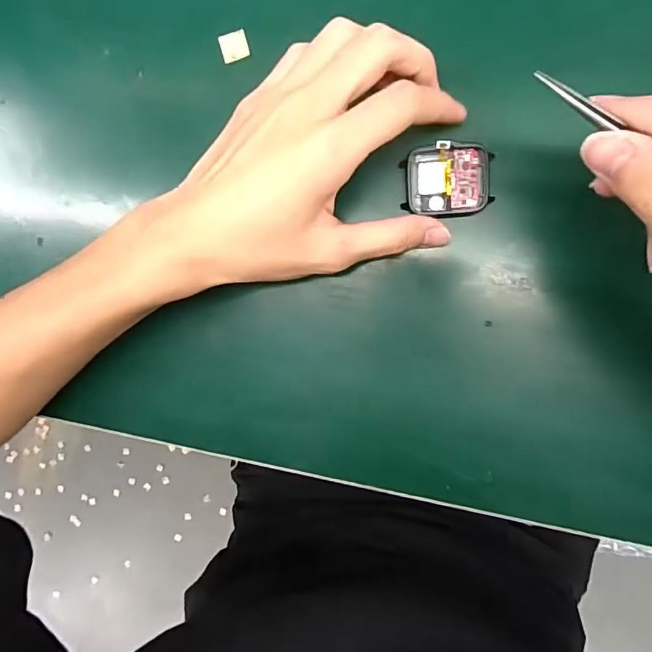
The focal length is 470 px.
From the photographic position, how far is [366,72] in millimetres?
218

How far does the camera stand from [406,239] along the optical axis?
0.830 ft

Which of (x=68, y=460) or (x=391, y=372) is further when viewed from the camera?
(x=68, y=460)

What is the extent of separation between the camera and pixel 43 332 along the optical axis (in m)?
0.251

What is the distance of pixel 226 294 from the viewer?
0.971 ft

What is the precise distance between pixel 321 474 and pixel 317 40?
0.266m

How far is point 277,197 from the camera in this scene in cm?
22.0

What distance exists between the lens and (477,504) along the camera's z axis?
13.01 inches

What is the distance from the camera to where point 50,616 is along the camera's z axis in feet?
3.772

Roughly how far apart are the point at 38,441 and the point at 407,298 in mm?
1170

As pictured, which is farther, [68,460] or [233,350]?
[68,460]

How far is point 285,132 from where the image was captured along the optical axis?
0.708ft

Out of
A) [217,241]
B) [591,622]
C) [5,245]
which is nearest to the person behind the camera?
[217,241]

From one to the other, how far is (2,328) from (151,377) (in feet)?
0.273

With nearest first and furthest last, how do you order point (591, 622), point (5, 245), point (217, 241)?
1. point (217, 241)
2. point (5, 245)
3. point (591, 622)

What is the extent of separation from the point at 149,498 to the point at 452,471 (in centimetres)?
100.3

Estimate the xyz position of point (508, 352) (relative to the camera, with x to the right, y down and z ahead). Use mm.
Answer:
(129, 19, 334)

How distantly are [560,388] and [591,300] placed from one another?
6.1cm

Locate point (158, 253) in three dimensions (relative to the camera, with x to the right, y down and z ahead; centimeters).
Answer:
(-8.6, -3.7, 24.3)

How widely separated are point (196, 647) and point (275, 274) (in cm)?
22.5

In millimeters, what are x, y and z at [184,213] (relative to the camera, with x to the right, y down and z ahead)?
(-72, -57, 240)

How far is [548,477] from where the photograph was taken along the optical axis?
314 millimetres

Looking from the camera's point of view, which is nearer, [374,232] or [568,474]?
[374,232]
